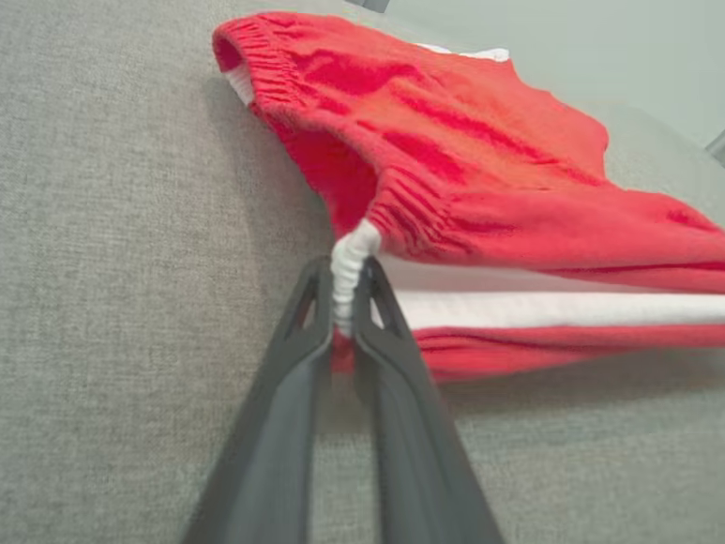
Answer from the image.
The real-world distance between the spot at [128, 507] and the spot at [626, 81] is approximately 113.5 cm.
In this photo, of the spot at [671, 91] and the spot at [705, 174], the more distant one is the spot at [671, 91].
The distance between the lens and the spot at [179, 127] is 18.5 cm.
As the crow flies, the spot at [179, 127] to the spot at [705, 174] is 51.5 cm.
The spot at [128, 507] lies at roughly 11.4 cm from the camera.
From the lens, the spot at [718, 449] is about 22.9 cm away.
